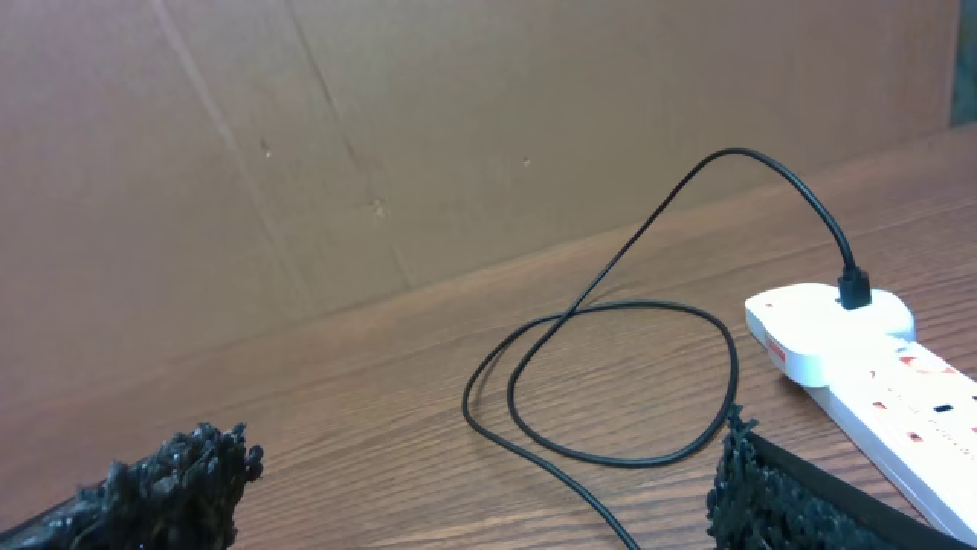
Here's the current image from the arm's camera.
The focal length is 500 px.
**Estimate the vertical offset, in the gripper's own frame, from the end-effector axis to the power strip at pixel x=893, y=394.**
down 0.094 m

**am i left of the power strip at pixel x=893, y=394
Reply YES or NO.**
YES

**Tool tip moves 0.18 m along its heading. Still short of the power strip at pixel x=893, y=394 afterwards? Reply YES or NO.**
NO

